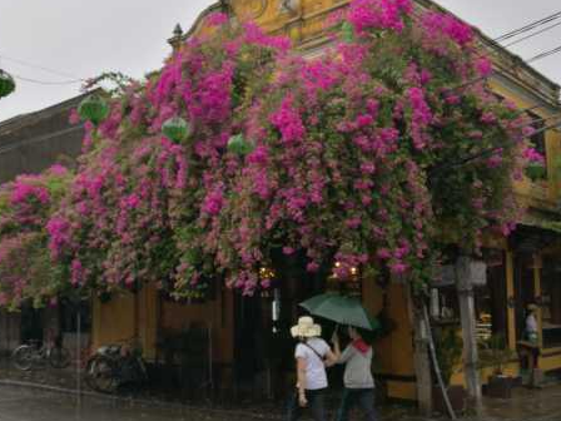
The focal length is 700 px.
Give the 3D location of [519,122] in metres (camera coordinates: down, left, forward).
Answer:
(-1.39, -3.76, 10.98)

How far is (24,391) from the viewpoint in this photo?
16.5 m

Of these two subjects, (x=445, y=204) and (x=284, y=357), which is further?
(x=284, y=357)

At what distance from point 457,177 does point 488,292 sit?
6.12 meters

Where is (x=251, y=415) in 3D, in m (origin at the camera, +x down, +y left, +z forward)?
(3.62, 0.52, 12.32)

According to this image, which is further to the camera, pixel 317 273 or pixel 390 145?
pixel 317 273

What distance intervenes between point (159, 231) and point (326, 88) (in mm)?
3852

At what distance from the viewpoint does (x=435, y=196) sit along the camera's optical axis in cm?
1120

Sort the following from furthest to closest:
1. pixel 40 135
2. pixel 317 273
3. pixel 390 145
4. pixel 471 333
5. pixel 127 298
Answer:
pixel 40 135 → pixel 127 298 → pixel 317 273 → pixel 471 333 → pixel 390 145

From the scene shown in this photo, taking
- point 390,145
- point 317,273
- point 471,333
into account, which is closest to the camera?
point 390,145

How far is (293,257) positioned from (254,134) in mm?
3625

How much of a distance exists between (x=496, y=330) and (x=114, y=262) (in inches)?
354

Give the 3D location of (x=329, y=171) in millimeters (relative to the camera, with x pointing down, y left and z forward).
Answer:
(-541, -681, 9621)

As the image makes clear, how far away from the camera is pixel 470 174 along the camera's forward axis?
11.1 m

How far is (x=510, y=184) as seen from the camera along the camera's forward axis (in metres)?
11.4

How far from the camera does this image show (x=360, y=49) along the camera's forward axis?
10.6 m

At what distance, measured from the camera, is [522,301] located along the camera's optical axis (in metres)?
17.2

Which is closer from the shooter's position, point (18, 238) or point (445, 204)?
point (445, 204)

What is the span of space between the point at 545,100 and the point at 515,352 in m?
7.34

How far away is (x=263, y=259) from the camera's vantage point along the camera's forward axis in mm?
10047

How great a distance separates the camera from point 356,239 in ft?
31.3

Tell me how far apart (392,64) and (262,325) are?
24.0 ft

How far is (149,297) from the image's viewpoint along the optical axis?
18.9 m
